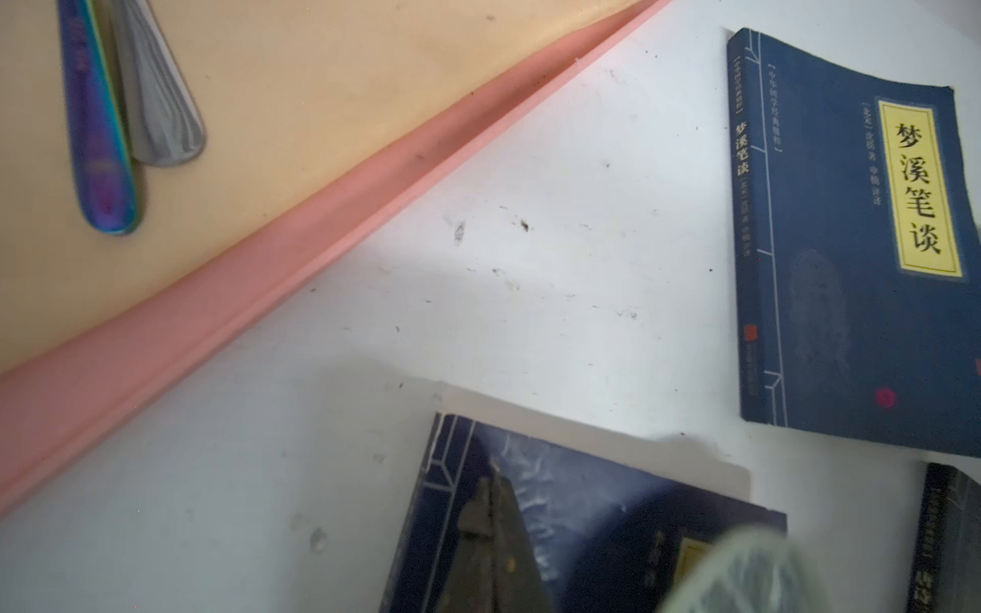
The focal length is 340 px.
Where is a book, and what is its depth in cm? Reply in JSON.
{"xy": [860, 248], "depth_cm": 16.2}
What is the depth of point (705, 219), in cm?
15.1
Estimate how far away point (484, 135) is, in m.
0.122
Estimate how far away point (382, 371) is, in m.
0.100
